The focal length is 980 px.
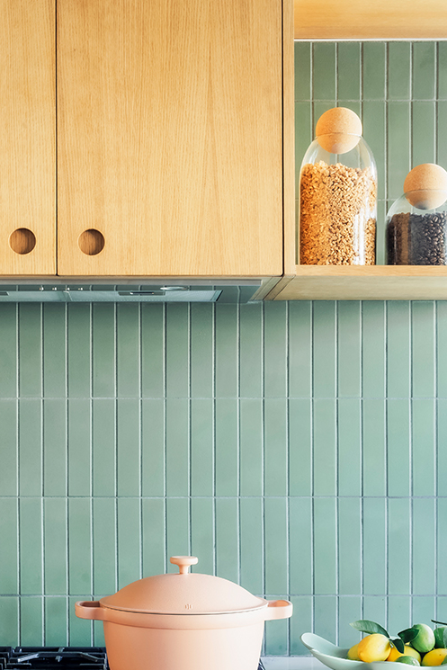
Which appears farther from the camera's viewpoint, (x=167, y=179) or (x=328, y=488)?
(x=328, y=488)

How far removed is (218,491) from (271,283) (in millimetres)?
509

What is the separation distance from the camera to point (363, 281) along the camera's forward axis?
1.91 meters

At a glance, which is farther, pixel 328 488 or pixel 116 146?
pixel 328 488

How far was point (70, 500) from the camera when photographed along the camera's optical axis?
2112 mm

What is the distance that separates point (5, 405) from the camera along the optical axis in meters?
2.12

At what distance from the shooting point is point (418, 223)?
6.38 ft

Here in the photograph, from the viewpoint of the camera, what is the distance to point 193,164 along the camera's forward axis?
1.79 meters

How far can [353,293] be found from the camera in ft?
6.85

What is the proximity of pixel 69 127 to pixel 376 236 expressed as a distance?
705mm

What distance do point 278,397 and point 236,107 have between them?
0.66m

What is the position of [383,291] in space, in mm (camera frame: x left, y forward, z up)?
(-321, 2059, 83)

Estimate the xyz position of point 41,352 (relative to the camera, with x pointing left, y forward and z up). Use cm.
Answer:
(40, 214, -4)

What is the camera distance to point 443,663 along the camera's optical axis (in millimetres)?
1867

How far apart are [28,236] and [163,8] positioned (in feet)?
1.53

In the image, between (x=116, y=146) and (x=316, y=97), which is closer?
(x=116, y=146)

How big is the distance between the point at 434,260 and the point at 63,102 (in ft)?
2.46

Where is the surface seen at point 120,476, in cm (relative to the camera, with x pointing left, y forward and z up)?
(22, 212, -31)

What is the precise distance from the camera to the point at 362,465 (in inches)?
85.7

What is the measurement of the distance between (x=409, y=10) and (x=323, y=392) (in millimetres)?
784

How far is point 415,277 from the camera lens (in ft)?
6.11
